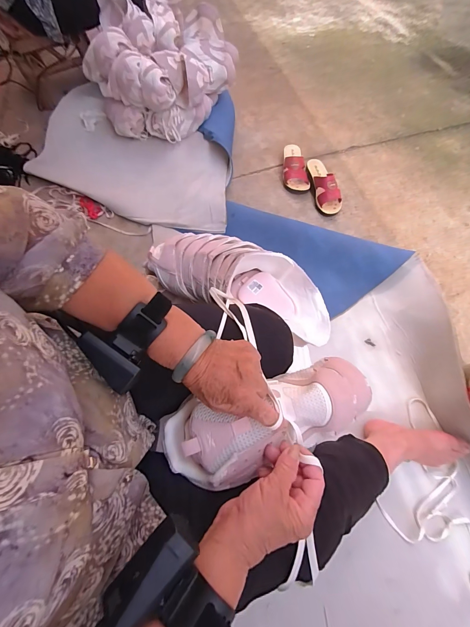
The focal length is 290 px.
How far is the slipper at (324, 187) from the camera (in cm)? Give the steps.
Edges: (317, 159), (331, 216)
Physical size parallel to the image plane ≈ 20.2 cm
Size in pixels = sqrt((331 - 317)^2 + (216 - 159)^2) = 59 px
Depth = focal length * physical size / size in pixels = 290 * 20.2 / 59 = 99.3 cm
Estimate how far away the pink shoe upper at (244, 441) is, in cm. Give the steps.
Edges: (157, 450), (370, 387)
Physical size parallel to the image plane ≈ 27.4 cm
Size in pixels = sqrt((370 - 157)^2 + (450 - 387)^2) = 222 px
Depth = focal length * physical size / size in pixels = 290 * 27.4 / 222 = 35.8 cm
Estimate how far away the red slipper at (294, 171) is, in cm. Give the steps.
Edges: (288, 144), (298, 193)
Physical size parallel to the image plane ≈ 18.3 cm
Size in pixels = sqrt((298 - 288)^2 + (193 - 144)^2) = 50 px
Depth = focal length * physical size / size in pixels = 290 * 18.3 / 50 = 106.1 cm
